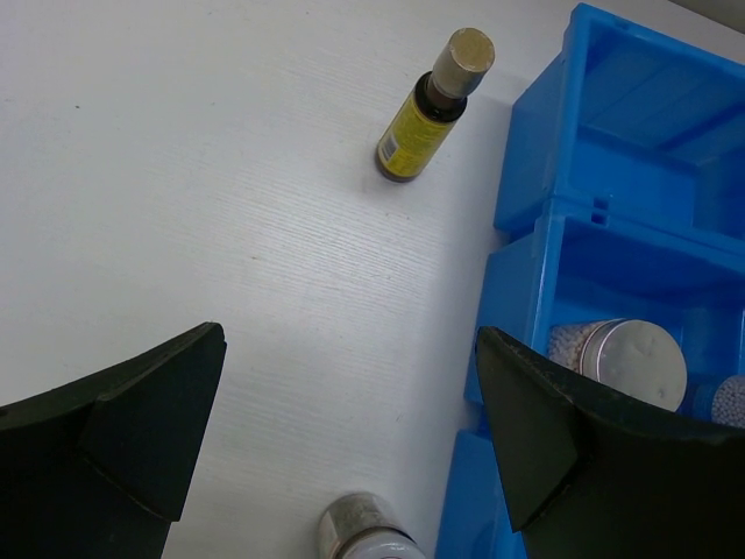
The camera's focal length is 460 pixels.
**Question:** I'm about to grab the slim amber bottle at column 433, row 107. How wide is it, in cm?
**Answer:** 3.4 cm

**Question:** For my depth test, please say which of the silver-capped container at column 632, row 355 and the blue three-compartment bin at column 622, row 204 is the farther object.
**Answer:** The blue three-compartment bin

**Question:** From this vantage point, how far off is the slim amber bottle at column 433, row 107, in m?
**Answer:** 0.289 m

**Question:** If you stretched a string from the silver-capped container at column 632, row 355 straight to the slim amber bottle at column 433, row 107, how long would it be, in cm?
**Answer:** 18.6 cm

